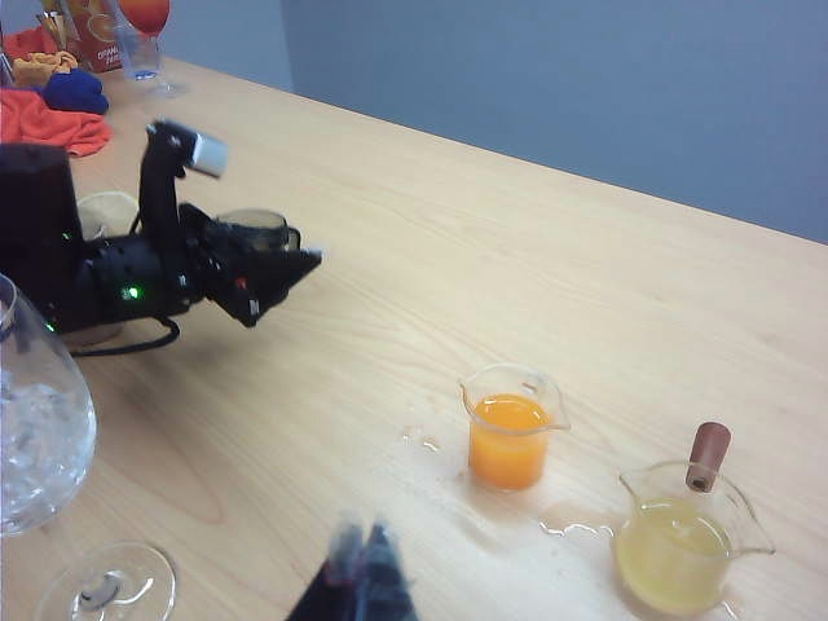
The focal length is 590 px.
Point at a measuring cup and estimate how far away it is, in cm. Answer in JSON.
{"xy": [679, 540], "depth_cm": 32.2}
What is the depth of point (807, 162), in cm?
128.2
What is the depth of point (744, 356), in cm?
46.9
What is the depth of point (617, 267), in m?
0.570
